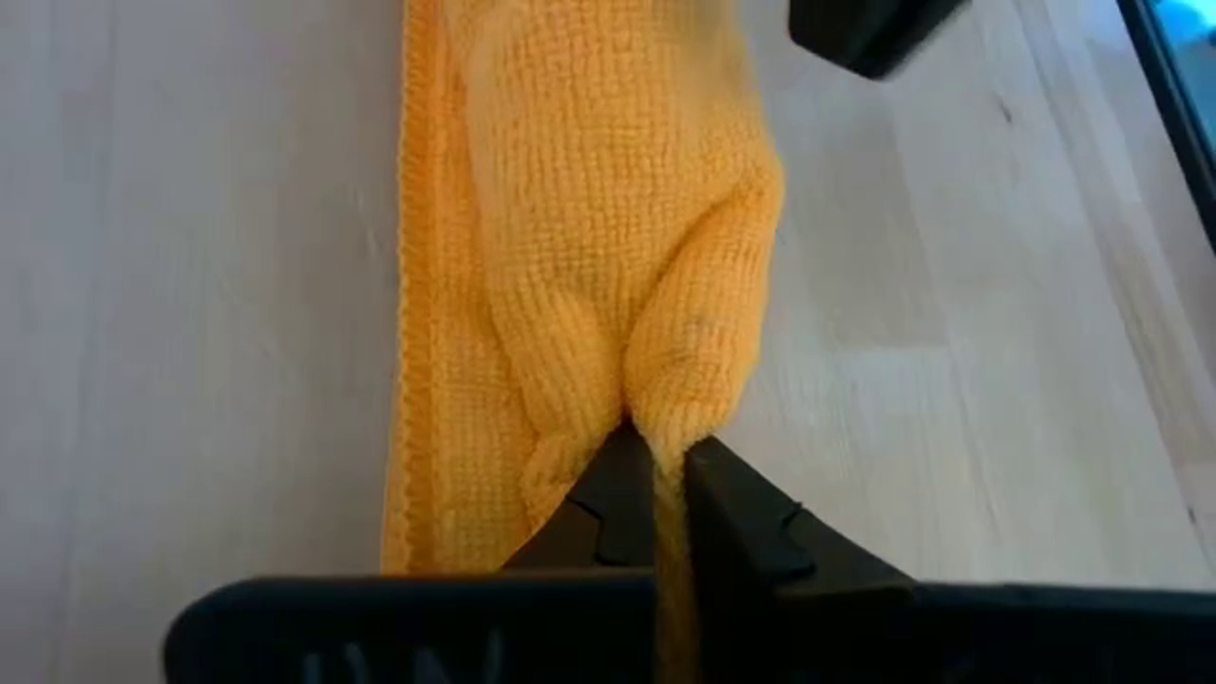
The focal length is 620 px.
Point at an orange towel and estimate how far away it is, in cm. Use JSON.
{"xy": [593, 170], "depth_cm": 10.0}
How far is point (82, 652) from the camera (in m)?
0.08
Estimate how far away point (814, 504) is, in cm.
13.1
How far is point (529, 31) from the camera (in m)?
0.10
